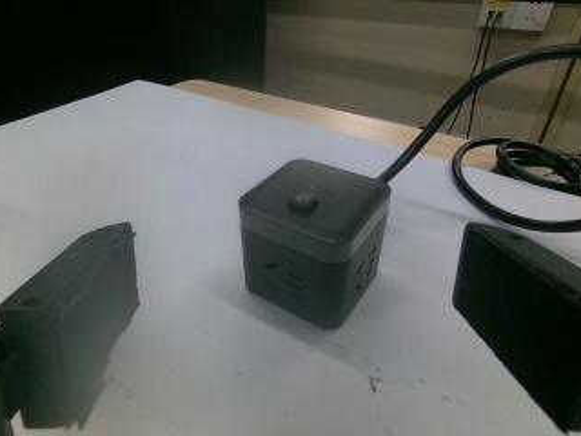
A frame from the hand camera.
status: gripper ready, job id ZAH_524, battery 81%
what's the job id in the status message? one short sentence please the job id is ZAH_524.
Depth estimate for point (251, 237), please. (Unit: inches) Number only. 7.5
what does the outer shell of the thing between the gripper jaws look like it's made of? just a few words dark plastic
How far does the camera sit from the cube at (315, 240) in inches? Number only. 6.7
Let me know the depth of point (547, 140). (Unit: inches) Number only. 50.7
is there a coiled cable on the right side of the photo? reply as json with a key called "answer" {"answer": "yes"}
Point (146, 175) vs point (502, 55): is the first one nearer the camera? yes
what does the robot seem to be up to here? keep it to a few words reaching for a power strip cube
